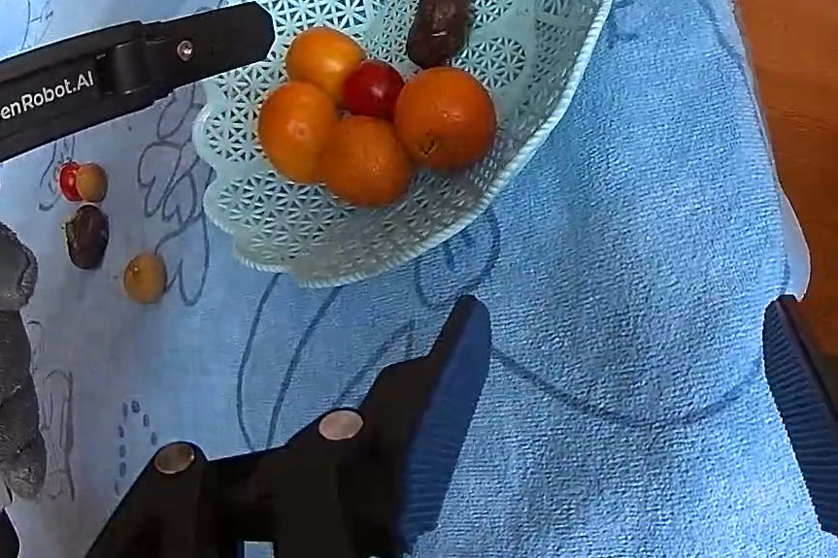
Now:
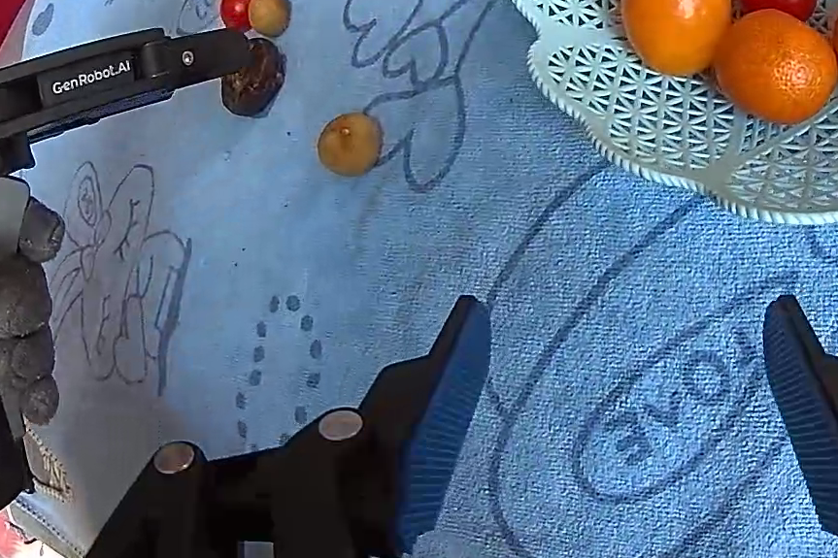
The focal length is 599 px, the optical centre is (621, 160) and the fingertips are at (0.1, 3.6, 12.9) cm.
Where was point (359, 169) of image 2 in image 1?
[153, 296]
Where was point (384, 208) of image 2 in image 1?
[172, 323]
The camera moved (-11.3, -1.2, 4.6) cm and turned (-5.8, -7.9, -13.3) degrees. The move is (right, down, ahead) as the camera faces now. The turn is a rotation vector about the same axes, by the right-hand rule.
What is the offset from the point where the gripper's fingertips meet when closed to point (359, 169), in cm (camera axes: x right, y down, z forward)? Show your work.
In image 1: (153, 296)
Lens distortion: too large to triangulate
Depth by eye: about 22.8 cm
Right of the camera: about -10.7 cm
Down from the camera: about 0.4 cm
From the fingertips = (right, down, depth) - fingertips = (-10.7, 0.4, 22.8) - (0.1, 3.6, 12.9) = (-10.8, -3.2, 9.9) cm
Would the fingertips close on that exact spot? no
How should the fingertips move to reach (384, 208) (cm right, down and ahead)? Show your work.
In image 1: (172, 323)
Lens distortion: too large to triangulate
Depth by eye: about 22.8 cm
Right of the camera: about -9.6 cm
Down from the camera: about 1.9 cm
From the fingertips = (right, down, depth) - fingertips = (-9.6, 1.9, 22.8) - (0.1, 3.6, 12.9) = (-9.7, -1.7, 9.9) cm
Would the fingertips close on that exact spot? no
